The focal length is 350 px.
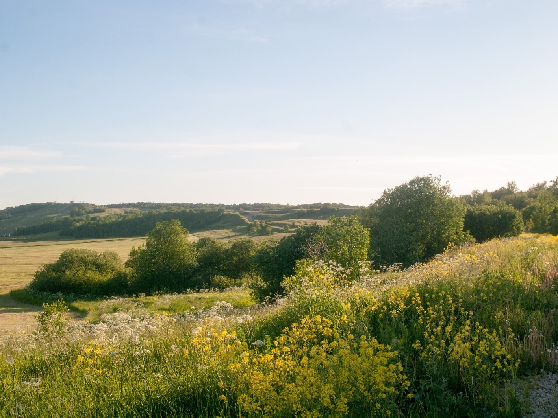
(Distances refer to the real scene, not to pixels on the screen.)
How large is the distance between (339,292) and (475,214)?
1494 inches

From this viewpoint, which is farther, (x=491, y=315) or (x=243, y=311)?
(x=243, y=311)

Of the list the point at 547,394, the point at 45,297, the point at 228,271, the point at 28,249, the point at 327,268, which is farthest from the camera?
the point at 28,249

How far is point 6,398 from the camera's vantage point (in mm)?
4366

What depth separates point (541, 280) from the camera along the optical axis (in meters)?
7.32

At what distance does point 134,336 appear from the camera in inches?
231

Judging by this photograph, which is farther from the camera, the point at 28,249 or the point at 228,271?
the point at 28,249

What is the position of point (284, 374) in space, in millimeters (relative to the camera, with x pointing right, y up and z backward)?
(52, -1760, -3724)

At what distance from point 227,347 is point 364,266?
7.27 meters

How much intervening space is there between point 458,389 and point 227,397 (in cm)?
272

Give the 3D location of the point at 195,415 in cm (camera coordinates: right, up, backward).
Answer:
(-93, -230, -388)

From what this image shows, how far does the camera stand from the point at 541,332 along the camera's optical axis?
15.6 feet

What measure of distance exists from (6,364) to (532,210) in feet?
185

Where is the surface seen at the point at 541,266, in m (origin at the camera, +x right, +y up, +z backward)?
(6.00, -1.32, -8.09)

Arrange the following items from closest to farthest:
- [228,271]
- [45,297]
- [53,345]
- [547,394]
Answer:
1. [547,394]
2. [53,345]
3. [45,297]
4. [228,271]

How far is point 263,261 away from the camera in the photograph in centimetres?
2580

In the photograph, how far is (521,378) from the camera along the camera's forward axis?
4301 millimetres

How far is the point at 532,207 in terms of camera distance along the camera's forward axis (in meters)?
47.5

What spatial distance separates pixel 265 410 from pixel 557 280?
273 inches

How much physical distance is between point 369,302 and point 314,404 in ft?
10.8

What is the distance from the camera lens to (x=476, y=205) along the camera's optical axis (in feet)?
138

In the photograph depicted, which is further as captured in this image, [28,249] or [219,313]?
[28,249]

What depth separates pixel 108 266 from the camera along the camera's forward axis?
139 ft
